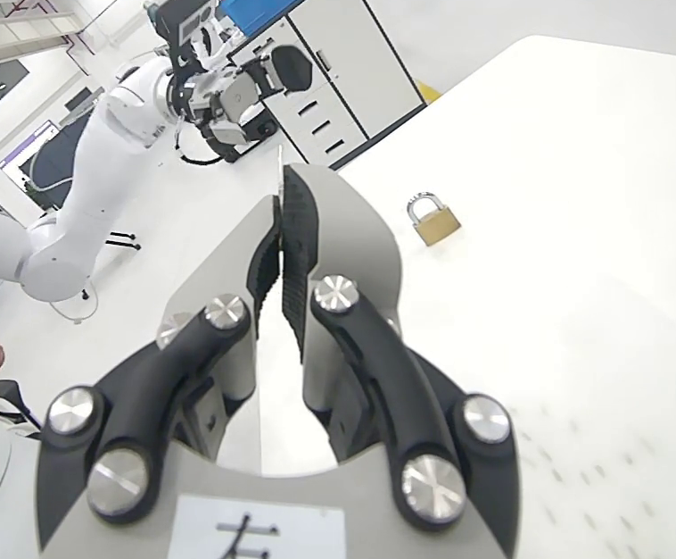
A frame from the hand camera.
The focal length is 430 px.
<question>Range to the spot at pixel column 667, row 25?</question>
<answer>171.8 cm</answer>
<question>Depth reading at the spot at pixel column 531, row 538?</question>
<answer>29.7 cm</answer>
<question>Say the depth of the spot at pixel column 665, row 86.</question>
<answer>45.6 cm</answer>
<question>I'm wondering how far the spot at pixel column 665, row 86 is from the spot at pixel column 531, row 538.</question>
<answer>44.7 cm</answer>
<question>Work out how far the spot at pixel column 159, row 104 is from the camera's viewpoint.</question>
<answer>45.8 cm</answer>
<question>Kindly provide the distance between the spot at pixel column 667, row 25 and the spot at pixel column 457, row 146.</question>
<answer>181.1 cm</answer>
